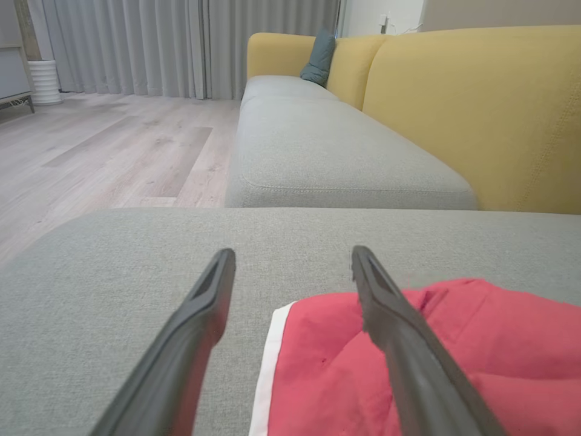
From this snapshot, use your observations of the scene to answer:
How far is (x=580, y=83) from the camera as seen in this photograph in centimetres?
51.2

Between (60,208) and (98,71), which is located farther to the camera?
(98,71)

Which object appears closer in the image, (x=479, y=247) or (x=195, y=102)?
(x=479, y=247)

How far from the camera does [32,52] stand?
255.9 centimetres

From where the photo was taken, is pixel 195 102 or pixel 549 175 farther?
pixel 195 102

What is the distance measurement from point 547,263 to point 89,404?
0.450 meters

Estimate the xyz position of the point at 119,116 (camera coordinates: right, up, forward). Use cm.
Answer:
(-139.6, 82.9, 242.6)

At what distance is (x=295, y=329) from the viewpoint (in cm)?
20.8

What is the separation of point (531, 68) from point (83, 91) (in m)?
4.088

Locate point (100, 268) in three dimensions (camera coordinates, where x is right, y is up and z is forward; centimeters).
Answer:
(-18.9, -5.1, 29.1)

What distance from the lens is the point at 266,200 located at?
58.6cm

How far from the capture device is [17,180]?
1.280 metres

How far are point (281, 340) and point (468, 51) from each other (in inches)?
36.80

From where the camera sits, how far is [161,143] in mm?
1875

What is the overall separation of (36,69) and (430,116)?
3.183m

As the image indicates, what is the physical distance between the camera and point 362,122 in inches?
41.55

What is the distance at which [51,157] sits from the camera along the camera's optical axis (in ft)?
5.083
